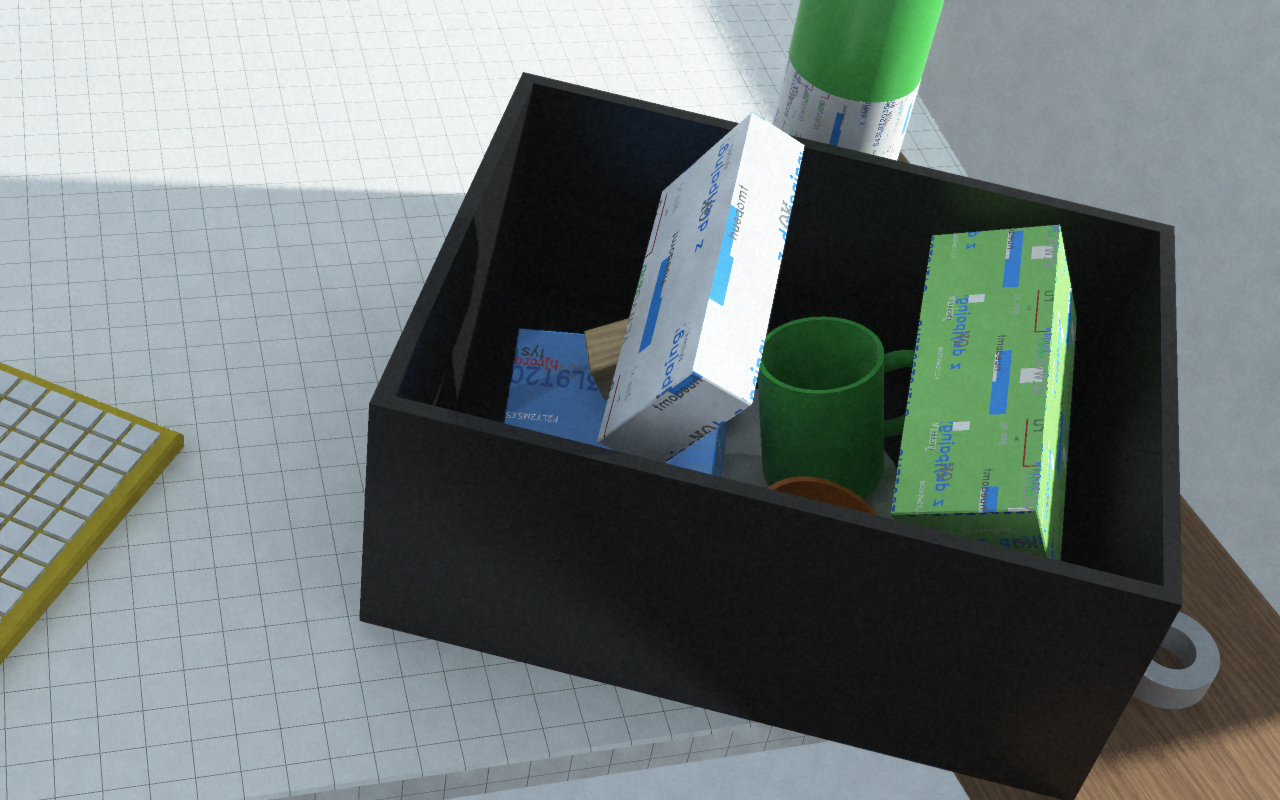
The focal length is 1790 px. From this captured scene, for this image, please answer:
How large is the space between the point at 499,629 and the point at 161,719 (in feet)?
0.59

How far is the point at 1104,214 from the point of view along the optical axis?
41.75 inches

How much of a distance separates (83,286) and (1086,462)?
2.107 ft

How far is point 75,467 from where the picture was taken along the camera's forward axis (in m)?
1.01

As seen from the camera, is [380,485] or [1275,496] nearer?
[380,485]

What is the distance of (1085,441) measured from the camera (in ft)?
3.68

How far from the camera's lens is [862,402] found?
1.00m

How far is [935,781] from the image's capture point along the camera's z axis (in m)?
2.12

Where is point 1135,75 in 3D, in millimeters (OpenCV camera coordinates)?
(490, -321, 1770)

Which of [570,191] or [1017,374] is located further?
[570,191]

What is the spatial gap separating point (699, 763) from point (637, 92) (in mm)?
971

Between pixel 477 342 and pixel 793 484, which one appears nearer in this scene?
pixel 793 484

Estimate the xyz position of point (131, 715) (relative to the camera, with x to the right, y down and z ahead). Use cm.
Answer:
(-26.3, 16.3, 92.4)

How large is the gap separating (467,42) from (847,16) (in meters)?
0.40

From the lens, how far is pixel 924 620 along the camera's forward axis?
89.1cm

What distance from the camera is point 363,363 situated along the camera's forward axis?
1.13 meters

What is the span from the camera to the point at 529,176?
44.23 inches
